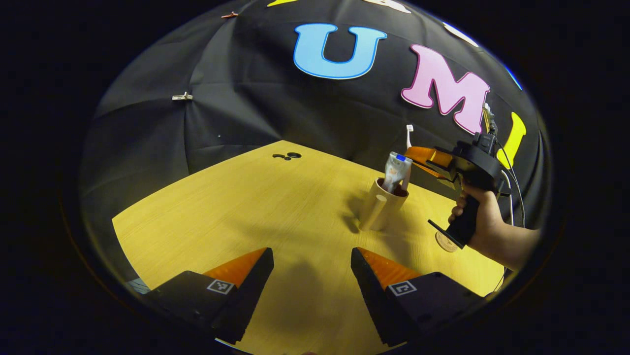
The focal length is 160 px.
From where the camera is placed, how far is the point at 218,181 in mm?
330

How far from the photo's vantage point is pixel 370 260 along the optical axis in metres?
0.113

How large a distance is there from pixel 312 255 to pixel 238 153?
1.993 feet

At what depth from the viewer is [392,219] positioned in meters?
0.333

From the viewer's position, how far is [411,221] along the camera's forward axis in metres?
0.337

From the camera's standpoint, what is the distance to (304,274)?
186 mm

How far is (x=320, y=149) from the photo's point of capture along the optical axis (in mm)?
628

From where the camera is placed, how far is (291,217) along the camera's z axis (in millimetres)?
286

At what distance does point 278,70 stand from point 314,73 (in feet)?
0.519

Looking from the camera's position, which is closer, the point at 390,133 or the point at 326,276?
the point at 326,276

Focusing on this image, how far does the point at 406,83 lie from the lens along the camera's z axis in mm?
342

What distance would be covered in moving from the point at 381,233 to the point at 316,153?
0.431m

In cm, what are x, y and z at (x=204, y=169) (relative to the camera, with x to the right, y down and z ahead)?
(-30.3, -3.8, 35.7)

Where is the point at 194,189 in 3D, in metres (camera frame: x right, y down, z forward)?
(-0.273, 0.018, 0.283)

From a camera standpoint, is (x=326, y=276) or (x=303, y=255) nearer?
(x=326, y=276)

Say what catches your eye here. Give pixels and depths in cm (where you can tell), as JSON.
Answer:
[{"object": "yellow wooden counter", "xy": [275, 207], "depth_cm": 30.2}, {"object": "round brown coaster", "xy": [445, 242]}, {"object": "beige cylindrical cup", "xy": [378, 213], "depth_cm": 23.9}, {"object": "silver toothpaste tube", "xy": [395, 171], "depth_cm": 25.7}]

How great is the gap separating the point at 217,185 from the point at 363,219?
12.74 inches

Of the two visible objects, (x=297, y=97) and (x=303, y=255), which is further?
(x=297, y=97)
